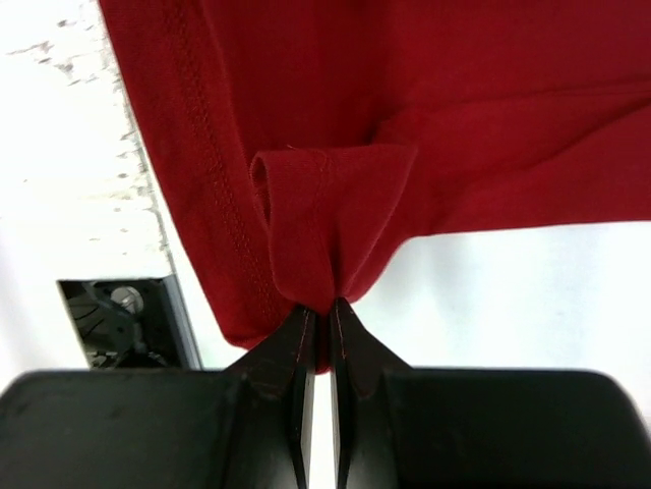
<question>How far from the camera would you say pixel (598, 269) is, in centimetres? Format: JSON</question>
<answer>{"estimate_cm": 27}</answer>
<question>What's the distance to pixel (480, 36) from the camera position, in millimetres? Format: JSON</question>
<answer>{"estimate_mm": 218}</answer>
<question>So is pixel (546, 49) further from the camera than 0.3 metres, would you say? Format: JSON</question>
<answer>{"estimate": false}</answer>
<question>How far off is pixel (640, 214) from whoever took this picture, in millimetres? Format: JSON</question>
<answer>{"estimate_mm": 245}</answer>
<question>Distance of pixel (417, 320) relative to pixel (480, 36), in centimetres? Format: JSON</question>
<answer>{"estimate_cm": 20}</answer>
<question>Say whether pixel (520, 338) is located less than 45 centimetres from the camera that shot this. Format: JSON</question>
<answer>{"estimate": true}</answer>
